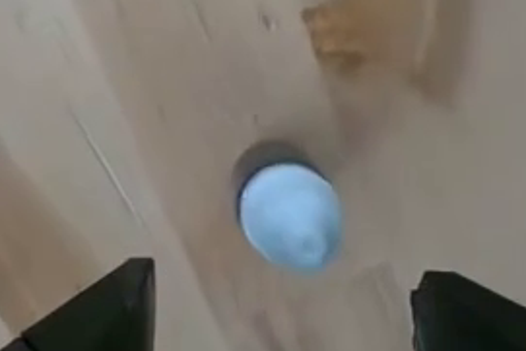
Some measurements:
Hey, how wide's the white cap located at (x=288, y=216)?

1.9 centimeters

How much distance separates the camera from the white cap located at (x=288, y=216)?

11.0 centimeters

